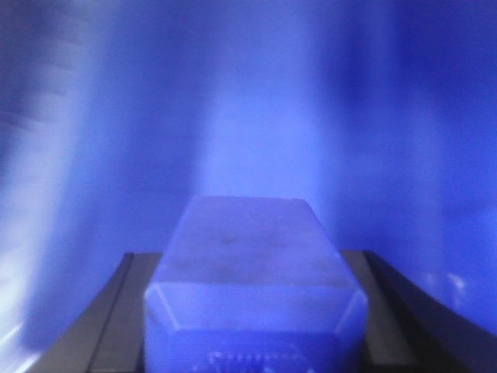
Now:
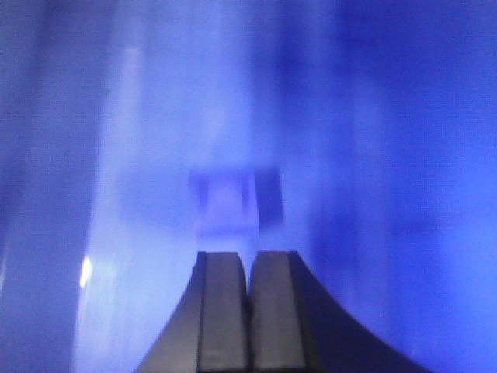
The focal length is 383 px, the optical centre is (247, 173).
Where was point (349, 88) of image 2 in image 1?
[388, 78]
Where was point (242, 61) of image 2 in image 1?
[290, 59]
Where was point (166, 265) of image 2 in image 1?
hidden
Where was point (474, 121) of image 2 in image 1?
out of view
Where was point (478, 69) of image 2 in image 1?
out of view
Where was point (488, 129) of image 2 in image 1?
out of view
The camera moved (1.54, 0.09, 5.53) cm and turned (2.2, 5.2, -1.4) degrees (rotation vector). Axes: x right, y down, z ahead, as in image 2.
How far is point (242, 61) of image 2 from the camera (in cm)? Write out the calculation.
Same point in image 1: (290, 59)
Lens distortion: small
Without the rotation = (290, 59) rotated by (-2.2, -5.2, 1.4) degrees = (257, 76)
Shift in x = 257 − 242 = 15 px
Pixels from centre = 257 − 247 = 10 px
Depth = (focal length × move right − pixels from centre × move ahead) ÷ shift = (383 × 1.54 − 10 × 5.53) ÷ 15 = (589.82 − 55.3) ÷ 15 = 534.52 ÷ 15 = 35.6 cm
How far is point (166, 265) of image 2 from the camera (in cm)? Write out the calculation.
Same point in image 1: hidden, so can't triangulate
Estimated depth ≈ 30.1 cm
